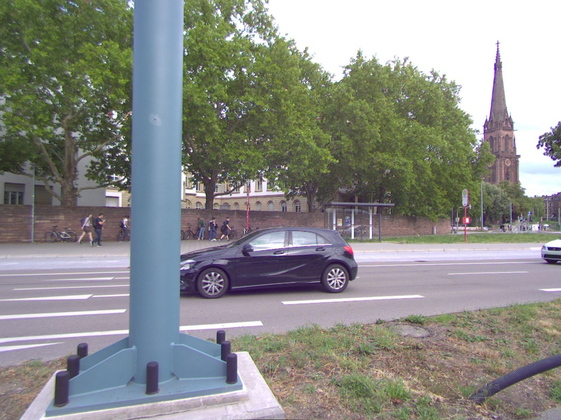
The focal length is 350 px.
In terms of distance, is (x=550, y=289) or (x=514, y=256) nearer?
(x=550, y=289)

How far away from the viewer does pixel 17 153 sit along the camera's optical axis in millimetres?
21405

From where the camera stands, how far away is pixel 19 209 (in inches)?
792

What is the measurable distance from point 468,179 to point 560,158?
1254 centimetres

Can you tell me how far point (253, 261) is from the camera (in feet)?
23.7

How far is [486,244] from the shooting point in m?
21.0

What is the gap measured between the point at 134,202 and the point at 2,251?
56.5ft

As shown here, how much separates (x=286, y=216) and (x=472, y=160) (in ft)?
103

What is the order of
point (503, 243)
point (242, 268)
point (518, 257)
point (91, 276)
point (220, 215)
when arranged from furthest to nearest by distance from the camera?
point (220, 215)
point (503, 243)
point (518, 257)
point (91, 276)
point (242, 268)

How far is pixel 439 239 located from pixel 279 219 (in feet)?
40.7

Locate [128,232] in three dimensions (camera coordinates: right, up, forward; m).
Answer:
(-0.96, -0.14, 2.17)

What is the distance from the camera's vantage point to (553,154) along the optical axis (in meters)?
33.7

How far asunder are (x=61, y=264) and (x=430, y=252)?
16726 mm

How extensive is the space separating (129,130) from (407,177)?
3127 cm

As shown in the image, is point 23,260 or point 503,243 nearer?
point 23,260

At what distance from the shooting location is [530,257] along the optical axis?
16268mm

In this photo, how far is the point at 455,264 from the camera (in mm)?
13046

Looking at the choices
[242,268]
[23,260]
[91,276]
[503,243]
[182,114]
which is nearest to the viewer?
[182,114]

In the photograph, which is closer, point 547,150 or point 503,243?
point 503,243

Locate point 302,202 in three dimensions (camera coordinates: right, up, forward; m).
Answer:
(3.64, 1.20, 57.21)

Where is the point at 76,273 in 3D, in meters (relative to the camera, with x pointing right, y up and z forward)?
(-6.32, -1.90, 10.54)

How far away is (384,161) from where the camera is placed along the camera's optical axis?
99.8 feet

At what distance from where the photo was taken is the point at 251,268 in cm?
720
